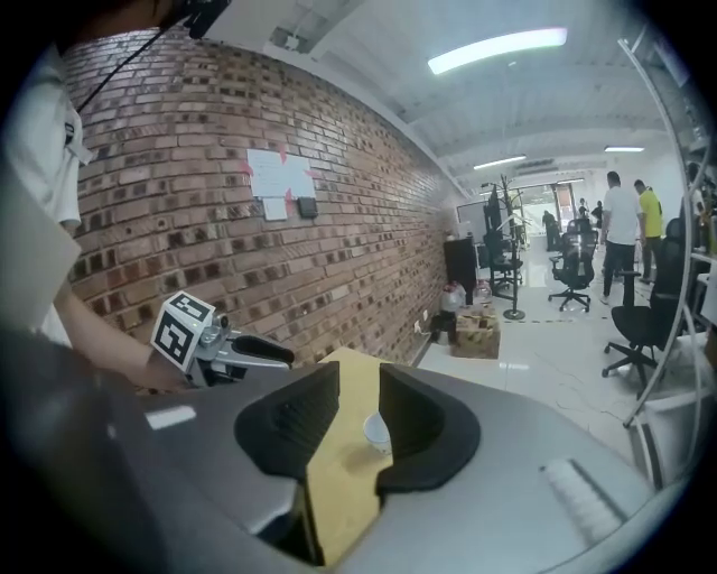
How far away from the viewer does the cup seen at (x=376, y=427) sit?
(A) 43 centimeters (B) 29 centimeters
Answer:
B
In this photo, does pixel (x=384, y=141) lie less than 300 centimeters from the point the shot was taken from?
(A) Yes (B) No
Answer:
A
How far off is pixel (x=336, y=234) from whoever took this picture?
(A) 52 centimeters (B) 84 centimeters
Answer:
B
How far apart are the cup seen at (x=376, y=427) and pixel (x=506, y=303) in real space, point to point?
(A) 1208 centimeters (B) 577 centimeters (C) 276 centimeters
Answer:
C
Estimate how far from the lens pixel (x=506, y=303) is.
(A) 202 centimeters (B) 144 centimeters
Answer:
A
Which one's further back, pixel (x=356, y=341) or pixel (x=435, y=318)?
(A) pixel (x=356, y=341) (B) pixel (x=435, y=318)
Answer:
B
